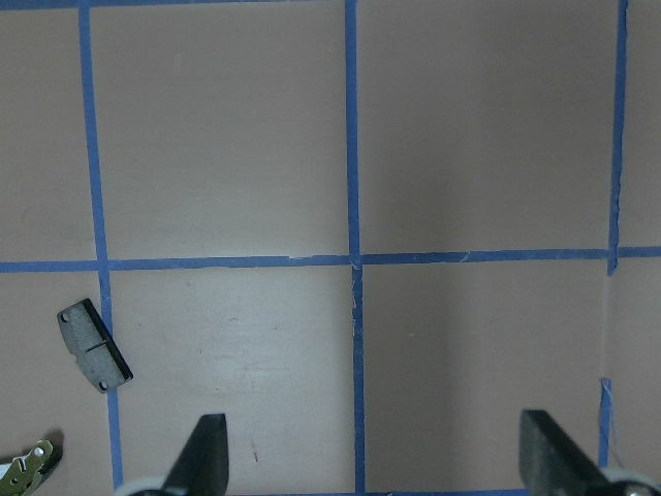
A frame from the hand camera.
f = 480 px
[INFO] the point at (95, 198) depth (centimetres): 44.9
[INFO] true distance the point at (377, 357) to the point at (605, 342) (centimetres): 22.0
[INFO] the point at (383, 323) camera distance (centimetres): 46.0
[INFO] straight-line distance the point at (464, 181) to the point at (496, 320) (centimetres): 13.7
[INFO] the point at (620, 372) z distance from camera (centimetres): 46.4
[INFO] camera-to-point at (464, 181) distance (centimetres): 44.6
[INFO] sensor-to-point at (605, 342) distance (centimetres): 46.1
